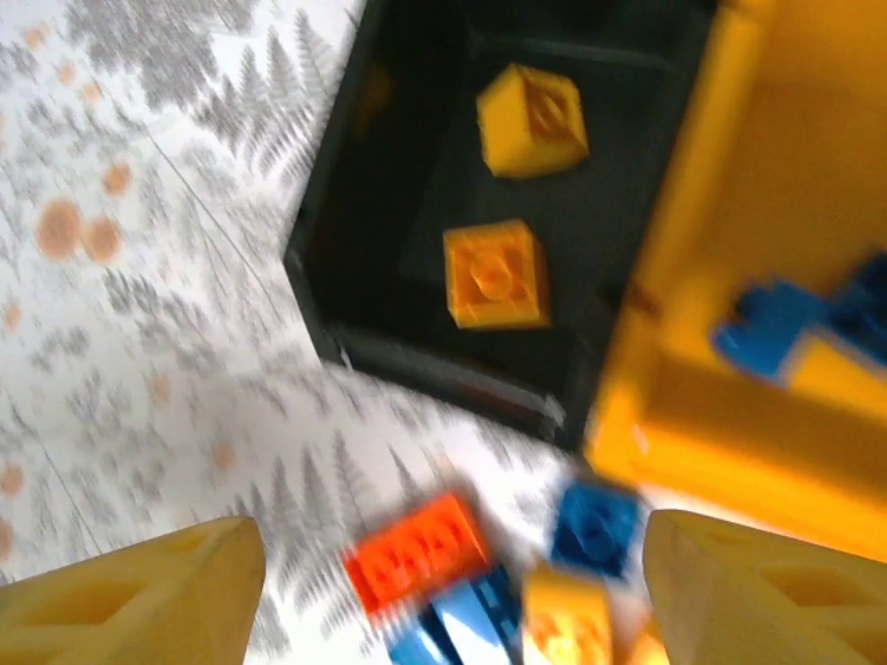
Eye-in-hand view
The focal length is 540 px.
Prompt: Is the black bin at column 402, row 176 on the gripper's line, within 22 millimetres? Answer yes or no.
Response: no

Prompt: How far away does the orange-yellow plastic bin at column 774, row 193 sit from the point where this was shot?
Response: 211 millimetres

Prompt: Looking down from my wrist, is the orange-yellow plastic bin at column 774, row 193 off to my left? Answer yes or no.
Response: no

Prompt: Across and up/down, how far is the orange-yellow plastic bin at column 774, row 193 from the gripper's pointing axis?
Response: right by 128 millimetres / up by 32 millimetres

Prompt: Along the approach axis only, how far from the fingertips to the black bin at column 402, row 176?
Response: 174 millimetres

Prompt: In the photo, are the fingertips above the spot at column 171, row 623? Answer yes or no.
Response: yes

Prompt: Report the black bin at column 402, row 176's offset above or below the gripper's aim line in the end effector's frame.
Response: up by 33 millimetres

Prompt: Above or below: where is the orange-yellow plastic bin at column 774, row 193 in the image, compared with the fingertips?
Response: above

